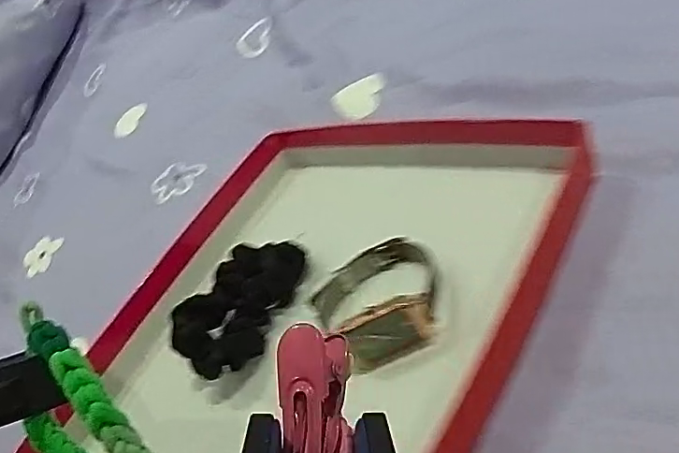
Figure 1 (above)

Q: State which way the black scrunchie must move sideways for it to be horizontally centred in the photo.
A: Right.
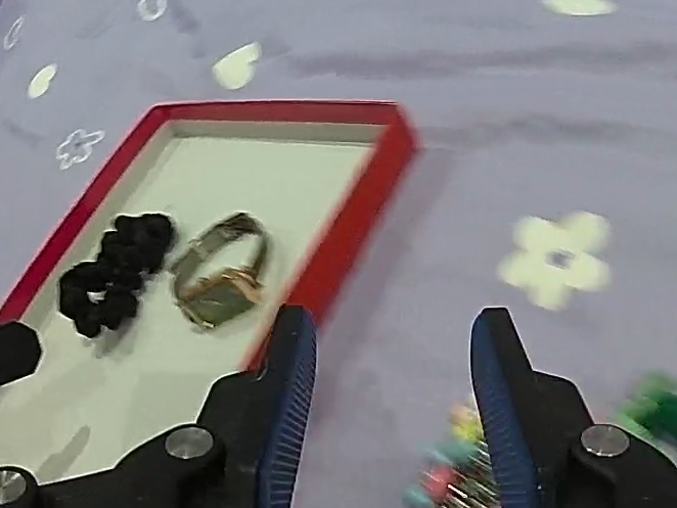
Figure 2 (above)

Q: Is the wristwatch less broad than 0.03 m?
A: No.
